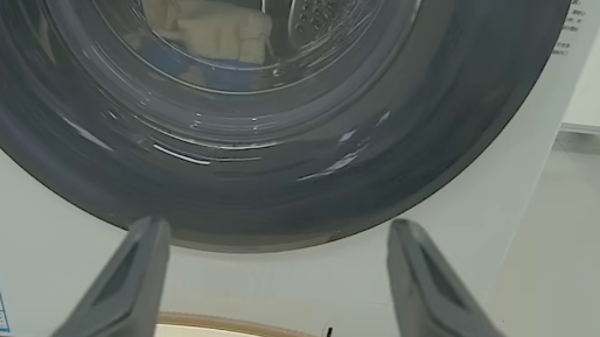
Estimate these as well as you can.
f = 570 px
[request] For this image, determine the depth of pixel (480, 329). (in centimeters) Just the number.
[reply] 7.9
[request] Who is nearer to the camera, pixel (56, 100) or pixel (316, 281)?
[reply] pixel (56, 100)
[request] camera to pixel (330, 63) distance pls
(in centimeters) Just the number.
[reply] 50.6
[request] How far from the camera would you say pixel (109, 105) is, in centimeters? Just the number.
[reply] 48.9
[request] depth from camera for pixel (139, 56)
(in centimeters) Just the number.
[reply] 51.9
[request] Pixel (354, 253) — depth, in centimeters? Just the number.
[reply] 57.4
